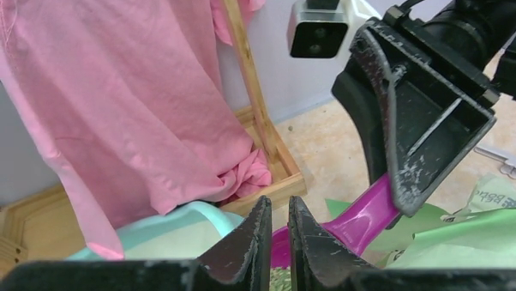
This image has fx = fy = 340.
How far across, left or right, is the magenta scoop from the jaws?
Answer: right 51 millimeters
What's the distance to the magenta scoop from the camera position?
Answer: 188 millimeters
